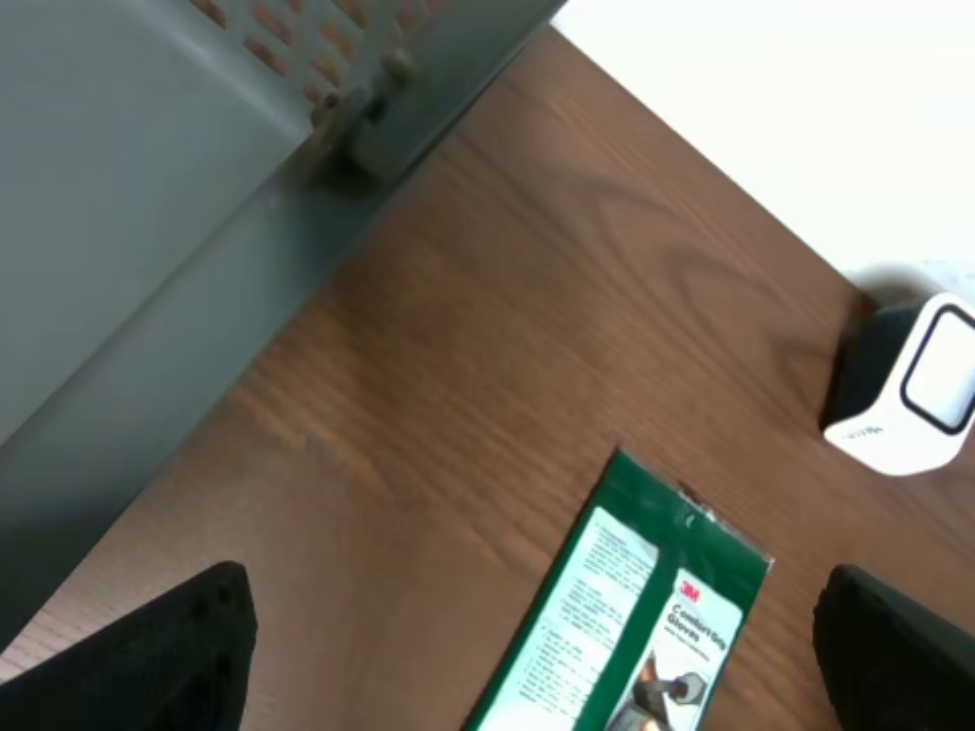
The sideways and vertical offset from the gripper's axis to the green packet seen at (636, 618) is 2.4 in right and 9.7 in down.
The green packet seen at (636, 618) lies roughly 13.3 in from the fingertips.
